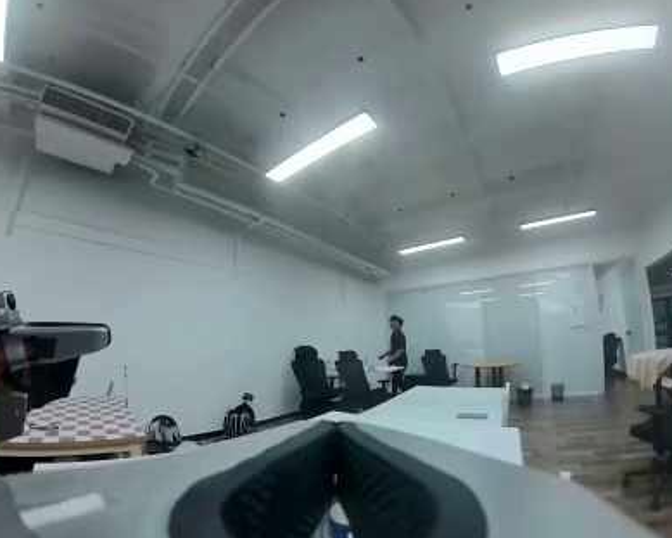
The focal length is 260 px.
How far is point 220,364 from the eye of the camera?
3.159m

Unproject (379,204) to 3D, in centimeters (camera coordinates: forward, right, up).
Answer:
(510.4, 85.5, 127.8)

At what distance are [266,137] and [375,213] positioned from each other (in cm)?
288.6

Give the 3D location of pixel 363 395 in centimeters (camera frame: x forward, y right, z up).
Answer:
(351.6, 40.5, -183.6)

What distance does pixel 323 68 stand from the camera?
7.639 feet

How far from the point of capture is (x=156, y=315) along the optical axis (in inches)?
105.74

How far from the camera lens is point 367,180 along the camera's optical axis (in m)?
4.324

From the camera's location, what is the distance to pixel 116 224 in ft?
8.212

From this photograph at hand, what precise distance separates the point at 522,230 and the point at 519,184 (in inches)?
44.21

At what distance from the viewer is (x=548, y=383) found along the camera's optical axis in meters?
3.849

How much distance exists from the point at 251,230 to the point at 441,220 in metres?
3.981

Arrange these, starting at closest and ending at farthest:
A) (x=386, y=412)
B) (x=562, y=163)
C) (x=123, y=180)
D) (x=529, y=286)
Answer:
(x=386, y=412) → (x=123, y=180) → (x=562, y=163) → (x=529, y=286)

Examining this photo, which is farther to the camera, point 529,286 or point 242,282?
point 529,286

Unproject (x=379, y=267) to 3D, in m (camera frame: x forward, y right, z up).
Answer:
(6.349, 1.062, 0.049)

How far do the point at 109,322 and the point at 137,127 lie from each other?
2.101m

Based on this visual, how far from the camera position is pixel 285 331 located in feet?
13.565

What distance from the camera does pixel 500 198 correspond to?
4.411 metres

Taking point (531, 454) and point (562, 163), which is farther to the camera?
point (562, 163)

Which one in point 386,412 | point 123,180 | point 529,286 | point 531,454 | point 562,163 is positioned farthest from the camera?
point 529,286

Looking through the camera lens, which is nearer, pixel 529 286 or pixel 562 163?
pixel 562 163

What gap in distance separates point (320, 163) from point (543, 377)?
556.7 cm

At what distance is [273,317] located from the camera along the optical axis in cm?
401.2

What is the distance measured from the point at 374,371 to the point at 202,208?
3.581 meters
